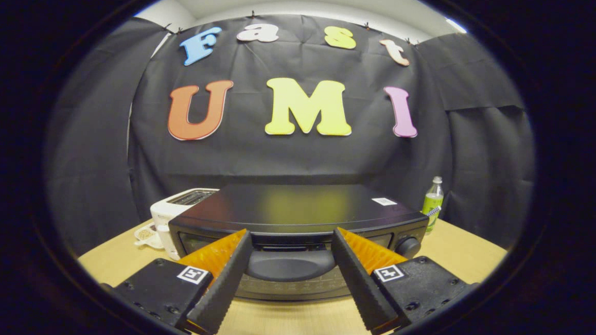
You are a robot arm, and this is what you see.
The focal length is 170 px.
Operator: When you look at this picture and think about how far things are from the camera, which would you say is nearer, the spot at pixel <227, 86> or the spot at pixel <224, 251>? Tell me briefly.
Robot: the spot at pixel <224, 251>
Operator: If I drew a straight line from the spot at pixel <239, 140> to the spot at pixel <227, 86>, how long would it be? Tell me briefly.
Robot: Straight line: 0.301 m.
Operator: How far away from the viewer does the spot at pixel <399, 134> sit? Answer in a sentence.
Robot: I'd say 0.665 m.
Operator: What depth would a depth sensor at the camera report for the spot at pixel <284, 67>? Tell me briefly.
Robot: Approximately 0.660 m.
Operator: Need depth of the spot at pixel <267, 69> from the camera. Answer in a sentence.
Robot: It's roughly 0.643 m from the lens.
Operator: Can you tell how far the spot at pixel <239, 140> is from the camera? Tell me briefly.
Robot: 0.581 m from the camera.
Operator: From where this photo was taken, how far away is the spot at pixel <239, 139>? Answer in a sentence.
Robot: That's 0.582 m.
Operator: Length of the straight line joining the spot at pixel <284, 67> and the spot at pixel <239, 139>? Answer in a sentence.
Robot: It's about 0.455 m.
